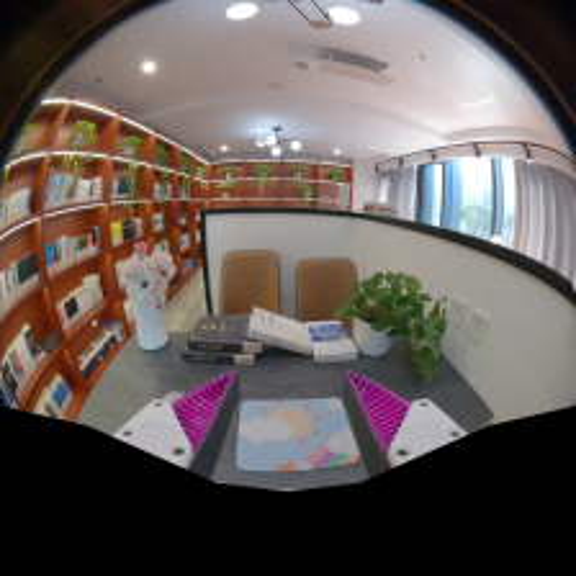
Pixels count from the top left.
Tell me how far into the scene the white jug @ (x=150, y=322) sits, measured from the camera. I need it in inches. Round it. 26 inches
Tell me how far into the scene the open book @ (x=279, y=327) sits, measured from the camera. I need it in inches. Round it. 28 inches
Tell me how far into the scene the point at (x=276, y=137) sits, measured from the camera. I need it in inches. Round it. 89 inches
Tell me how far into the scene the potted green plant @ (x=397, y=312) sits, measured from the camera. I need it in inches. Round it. 21 inches
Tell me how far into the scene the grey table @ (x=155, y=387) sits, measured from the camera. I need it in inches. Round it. 20 inches
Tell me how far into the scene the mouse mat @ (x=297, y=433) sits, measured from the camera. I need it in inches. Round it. 17 inches
